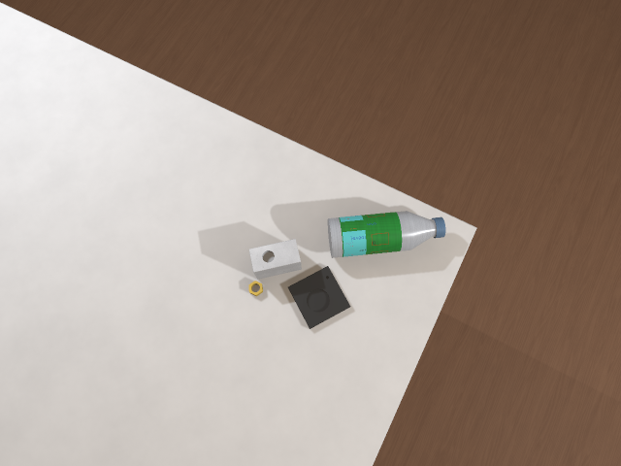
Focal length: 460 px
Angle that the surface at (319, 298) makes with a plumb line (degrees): 90°
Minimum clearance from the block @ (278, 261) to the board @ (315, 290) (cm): 1.5 centimeters
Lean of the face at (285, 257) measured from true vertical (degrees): 90°
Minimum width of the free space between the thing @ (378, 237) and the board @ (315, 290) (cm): 1.4 centimeters
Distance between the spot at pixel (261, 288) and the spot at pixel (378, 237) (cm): 18.6 centimeters
